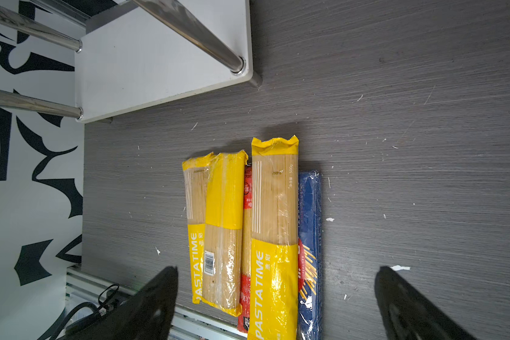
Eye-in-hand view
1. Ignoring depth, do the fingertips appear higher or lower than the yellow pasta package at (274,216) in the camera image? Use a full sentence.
The fingertips are lower in the camera image.
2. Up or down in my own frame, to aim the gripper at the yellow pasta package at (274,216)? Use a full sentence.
For pointing at the yellow pasta package at (274,216), the required vertical shift in gripper coordinates is down.
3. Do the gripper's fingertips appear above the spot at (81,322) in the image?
Yes.
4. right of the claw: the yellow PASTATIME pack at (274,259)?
No
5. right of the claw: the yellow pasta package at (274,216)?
No
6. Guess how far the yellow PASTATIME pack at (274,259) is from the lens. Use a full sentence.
Looking through the camera, the yellow PASTATIME pack at (274,259) is about 0.312 m away.
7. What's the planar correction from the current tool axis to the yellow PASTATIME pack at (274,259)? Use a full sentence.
Aligning the claw with the yellow PASTATIME pack at (274,259) in the tool frame takes 0.014 m to the left and 0.180 m down.
